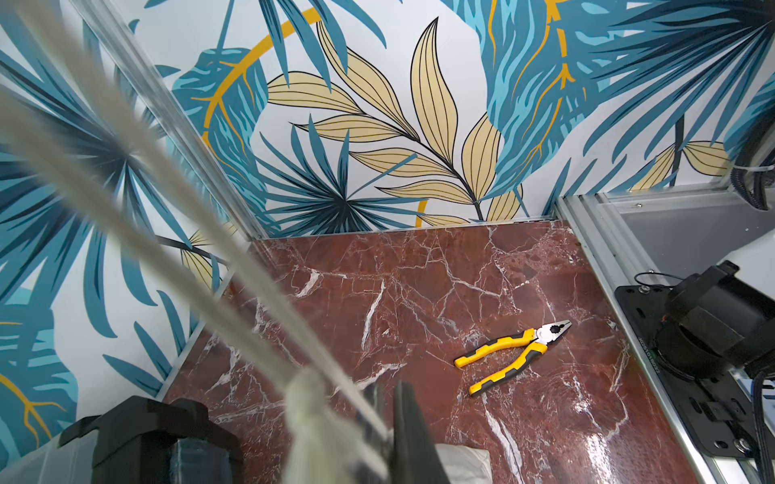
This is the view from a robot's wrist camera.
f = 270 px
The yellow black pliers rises 0.02 meters from the table.
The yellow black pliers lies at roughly 0.38 meters from the camera.
